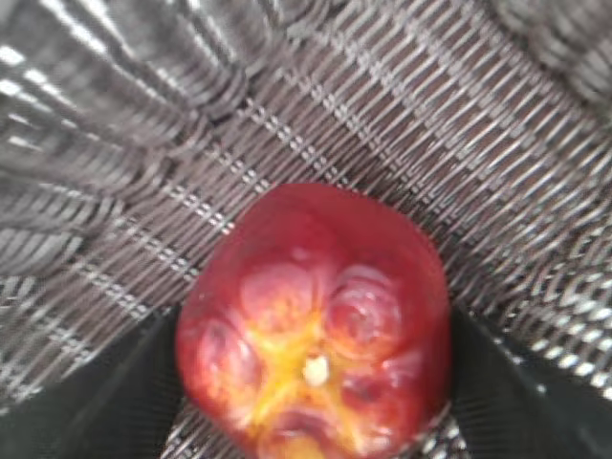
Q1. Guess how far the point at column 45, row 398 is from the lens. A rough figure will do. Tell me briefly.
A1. Roughly 8 centimetres from the viewpoint.

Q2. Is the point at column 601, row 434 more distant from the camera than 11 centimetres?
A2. No.

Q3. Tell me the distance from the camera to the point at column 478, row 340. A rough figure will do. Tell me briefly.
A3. 10 centimetres or so.

